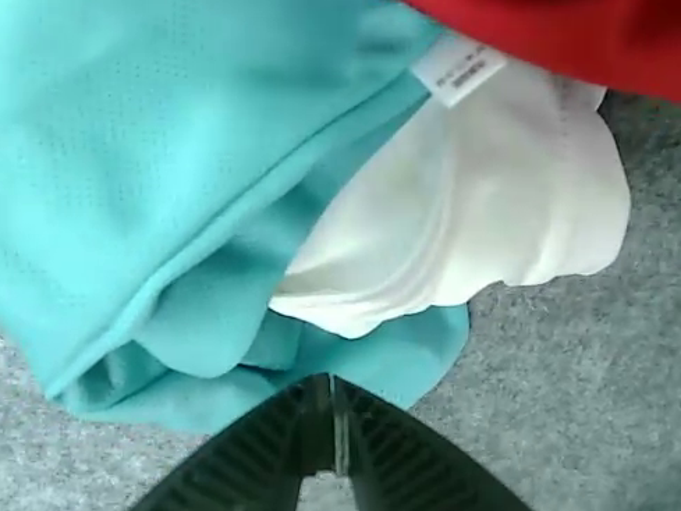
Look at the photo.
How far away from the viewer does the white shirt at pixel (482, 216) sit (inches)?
approx. 6.0 inches

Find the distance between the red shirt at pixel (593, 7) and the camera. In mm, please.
approx. 106 millimetres

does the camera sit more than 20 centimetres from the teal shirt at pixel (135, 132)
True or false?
false

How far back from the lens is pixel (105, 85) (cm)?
approx. 11.7 centimetres

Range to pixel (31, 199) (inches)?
approx. 4.4 inches

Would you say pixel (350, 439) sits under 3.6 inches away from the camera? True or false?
false

